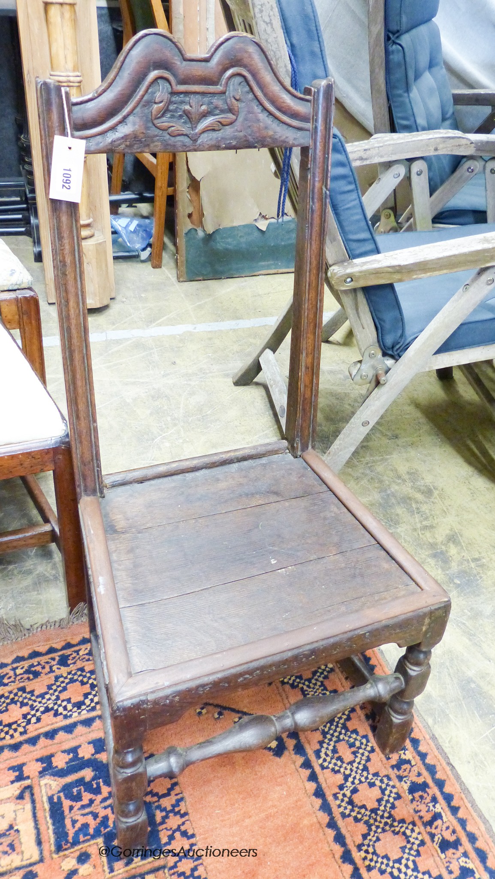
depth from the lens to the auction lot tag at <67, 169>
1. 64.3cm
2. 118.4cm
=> 2
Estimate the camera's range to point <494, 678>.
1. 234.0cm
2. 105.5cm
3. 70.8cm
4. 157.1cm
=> 4
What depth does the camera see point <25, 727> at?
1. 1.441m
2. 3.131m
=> 1
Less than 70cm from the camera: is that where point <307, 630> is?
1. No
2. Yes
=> 1
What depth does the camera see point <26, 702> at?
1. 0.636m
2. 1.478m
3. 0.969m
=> 2
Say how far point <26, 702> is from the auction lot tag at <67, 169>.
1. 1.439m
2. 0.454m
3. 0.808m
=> 3
